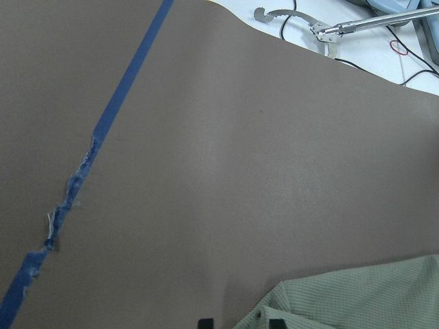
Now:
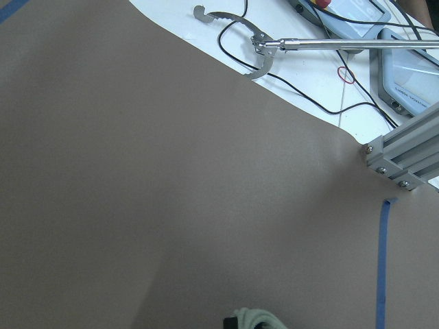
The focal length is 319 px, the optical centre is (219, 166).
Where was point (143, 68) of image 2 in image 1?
[262, 70]
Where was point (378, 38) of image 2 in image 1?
[420, 7]
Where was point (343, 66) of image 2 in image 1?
[394, 39]
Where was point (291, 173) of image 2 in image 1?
[407, 140]
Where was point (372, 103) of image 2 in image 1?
[430, 69]
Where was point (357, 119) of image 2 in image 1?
[421, 87]
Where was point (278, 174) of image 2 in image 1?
[398, 143]
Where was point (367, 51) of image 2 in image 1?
[411, 21]
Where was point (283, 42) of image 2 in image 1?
[341, 26]
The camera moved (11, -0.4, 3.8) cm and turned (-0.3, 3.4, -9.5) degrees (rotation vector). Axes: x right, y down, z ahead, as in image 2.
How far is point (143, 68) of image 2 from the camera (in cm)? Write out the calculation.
Same point in image 1: (262, 70)
Lens distortion: small
With the camera's turn undone = (262, 70) rotated by (0.3, -3.4, 9.5) degrees = (258, 76)
Parallax in x = 258 - 143 = 115 px
Pixels from centre = 258 - 219 = 39 px
Depth = (focal length · move right - pixels from centre · move ahead) / parallax = (319 · 11 - 39 · 3.8) / 115 = (3509 - 148.2) / 115 = 3360.8 / 115 = 29.2 cm
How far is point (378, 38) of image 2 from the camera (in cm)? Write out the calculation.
Same point in image 1: (420, 7)
Lens distortion: small
With the camera's turn undone = (420, 7) rotated by (0.3, -3.4, 9.5) degrees = (417, 43)
Parallax in x = 417 - 378 = 39 px
Pixels from centre = 417 - 219 = 198 px
Depth = (focal length · move right - pixels from centre · move ahead) / parallax = (319 · 11 - 198 · 3.8) / 39 = (3509 - 752.4) / 39 = 2756.6 / 39 = 70.7 cm
